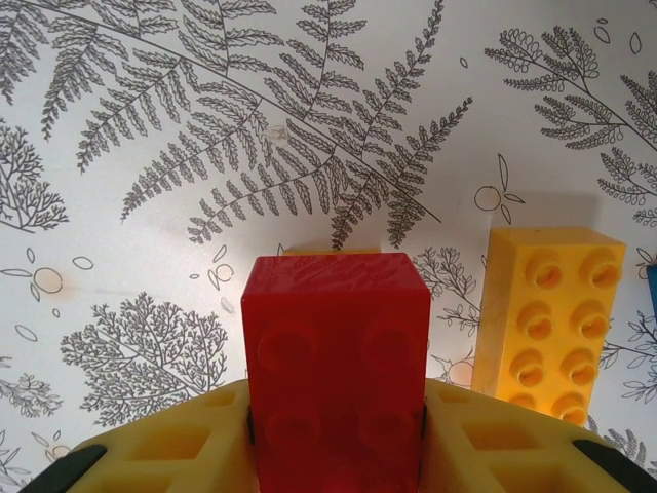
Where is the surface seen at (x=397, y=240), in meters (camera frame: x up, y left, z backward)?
(0.002, -0.021, -0.129)

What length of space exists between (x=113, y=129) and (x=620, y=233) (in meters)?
0.163

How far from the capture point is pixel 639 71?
115mm

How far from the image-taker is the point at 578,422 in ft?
0.420

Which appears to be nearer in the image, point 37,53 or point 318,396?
point 318,396

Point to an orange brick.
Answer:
(549, 318)

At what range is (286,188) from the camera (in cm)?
12.3

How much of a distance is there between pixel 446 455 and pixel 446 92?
0.312 feet

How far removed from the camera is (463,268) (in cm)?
13.3

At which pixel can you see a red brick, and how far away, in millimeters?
(336, 339), 75 millimeters

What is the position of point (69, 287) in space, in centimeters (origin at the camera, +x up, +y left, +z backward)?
(-1.3, 8.7, -13.1)

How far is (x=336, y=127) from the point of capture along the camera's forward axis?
0.387 feet

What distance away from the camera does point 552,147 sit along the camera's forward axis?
12.1 centimetres

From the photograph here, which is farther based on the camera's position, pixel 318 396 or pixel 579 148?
pixel 579 148

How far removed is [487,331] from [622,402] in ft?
0.229

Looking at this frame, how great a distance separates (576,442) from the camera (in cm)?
6.2

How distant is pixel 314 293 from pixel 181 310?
79mm

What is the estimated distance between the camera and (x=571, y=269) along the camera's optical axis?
113 mm
